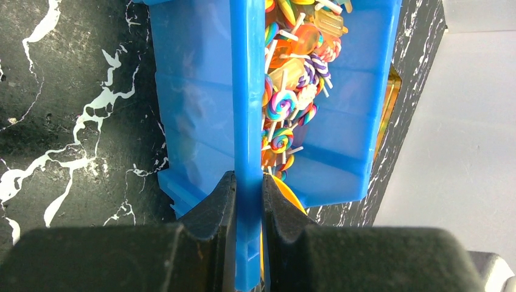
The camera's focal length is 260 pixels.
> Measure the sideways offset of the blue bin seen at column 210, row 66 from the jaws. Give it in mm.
Left 20 millimeters.
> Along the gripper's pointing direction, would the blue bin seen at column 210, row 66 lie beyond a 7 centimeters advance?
No.
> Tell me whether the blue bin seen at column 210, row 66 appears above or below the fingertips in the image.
Above.
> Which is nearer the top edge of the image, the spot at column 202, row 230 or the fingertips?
The fingertips.
